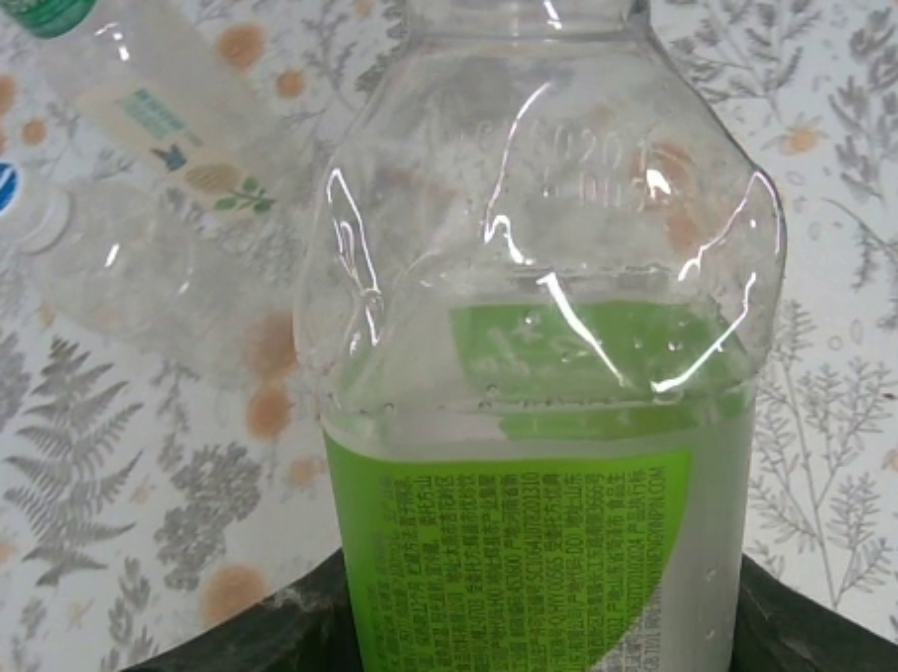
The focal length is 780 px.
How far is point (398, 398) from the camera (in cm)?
7.9
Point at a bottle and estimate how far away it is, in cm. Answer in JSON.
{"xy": [538, 283], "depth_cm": 7.8}
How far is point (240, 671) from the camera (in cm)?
7.4
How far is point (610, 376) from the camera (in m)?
0.077
